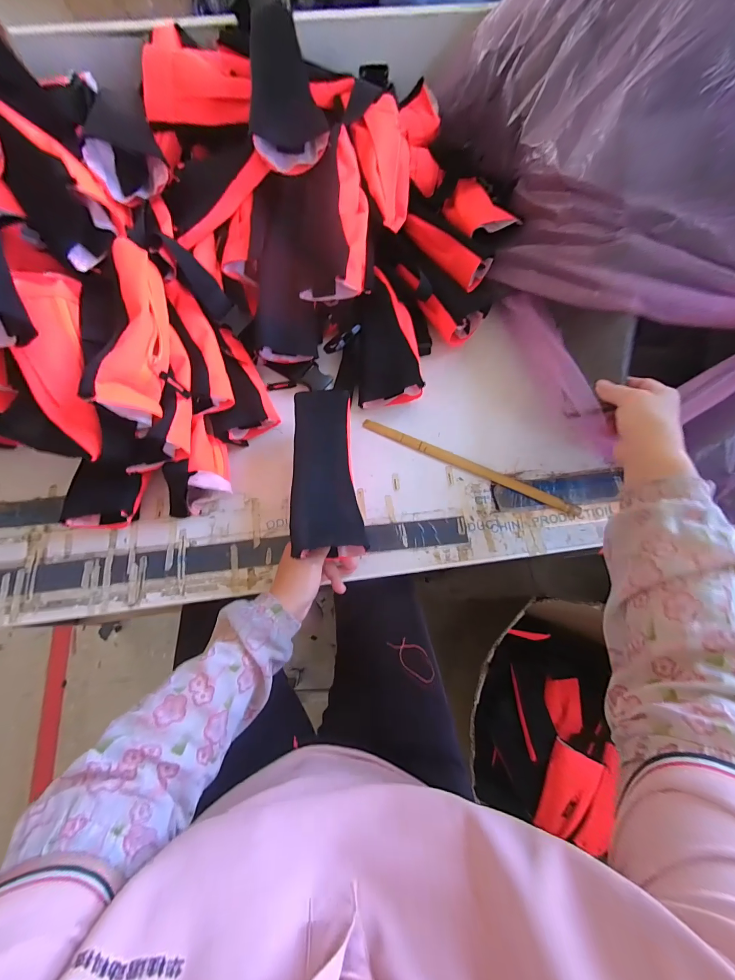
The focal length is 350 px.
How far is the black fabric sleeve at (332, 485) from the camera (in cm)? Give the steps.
Edges: (315, 390), (332, 558)
Actual size: about 21.9 cm
Size in the image = sqrt((332 - 315)^2 + (558 - 390)^2) = 169 px
Depth = focal length * actual size / size in the image = 350 * 21.9 / 169 = 45.4 cm
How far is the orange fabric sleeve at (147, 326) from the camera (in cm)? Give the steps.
Edges: (145, 251), (122, 417)
Actual size: about 20.2 cm
Size in the image = sqrt((145 - 122)^2 + (417 - 251)^2) = 168 px
Depth = focal length * actual size / size in the image = 350 * 20.2 / 168 = 42.1 cm
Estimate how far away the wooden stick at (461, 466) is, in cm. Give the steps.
Edges: (363, 421), (580, 514)
Actual size: about 35.6 cm
Size in the image = sqrt((580 - 363)^2 + (514 - 421)^2) = 236 px
Depth = focal length * actual size / size in the image = 350 * 35.6 / 236 = 52.8 cm
